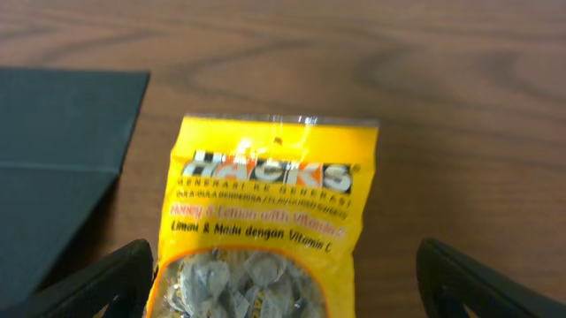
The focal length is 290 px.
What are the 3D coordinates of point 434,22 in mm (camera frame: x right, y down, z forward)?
(121, -106, 223)

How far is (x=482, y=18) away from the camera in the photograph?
224 mm

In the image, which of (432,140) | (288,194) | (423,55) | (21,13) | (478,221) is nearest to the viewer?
(288,194)

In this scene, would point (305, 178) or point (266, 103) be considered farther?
point (266, 103)

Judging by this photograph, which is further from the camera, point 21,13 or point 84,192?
point 21,13

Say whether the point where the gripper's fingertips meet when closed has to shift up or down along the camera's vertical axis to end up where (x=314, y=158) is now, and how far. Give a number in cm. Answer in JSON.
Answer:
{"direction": "up", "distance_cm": 3.4}

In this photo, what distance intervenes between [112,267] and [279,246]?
70 mm

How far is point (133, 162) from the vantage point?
7.05 inches

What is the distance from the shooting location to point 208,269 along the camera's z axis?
12.4cm

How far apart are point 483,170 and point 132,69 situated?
9.70 inches

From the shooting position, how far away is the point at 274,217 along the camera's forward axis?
0.134 metres

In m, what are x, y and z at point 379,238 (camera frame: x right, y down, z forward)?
(0.055, 0.045, 0.159)

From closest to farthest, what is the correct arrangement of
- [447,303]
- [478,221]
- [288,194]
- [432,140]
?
1. [447,303]
2. [288,194]
3. [478,221]
4. [432,140]

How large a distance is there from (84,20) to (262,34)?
0.146 metres

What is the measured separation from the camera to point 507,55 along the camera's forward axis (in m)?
0.209

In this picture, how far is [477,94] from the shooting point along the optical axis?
0.643 feet

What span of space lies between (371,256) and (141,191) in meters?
0.138

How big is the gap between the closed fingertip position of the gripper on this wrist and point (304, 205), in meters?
0.046

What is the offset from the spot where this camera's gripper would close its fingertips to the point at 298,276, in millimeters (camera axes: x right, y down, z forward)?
(8, 17, 30)

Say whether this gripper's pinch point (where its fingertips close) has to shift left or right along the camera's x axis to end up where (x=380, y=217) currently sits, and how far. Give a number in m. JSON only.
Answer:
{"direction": "right", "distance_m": 0.057}

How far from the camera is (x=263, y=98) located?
19.7 cm

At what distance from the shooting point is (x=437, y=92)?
0.646 ft

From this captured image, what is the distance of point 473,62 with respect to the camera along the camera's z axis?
0.207 meters

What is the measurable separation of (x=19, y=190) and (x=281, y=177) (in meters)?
0.150

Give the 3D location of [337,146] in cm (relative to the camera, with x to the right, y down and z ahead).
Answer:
(3.1, -0.6, 15.5)

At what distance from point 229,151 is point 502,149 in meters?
0.169

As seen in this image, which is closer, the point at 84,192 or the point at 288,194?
the point at 288,194
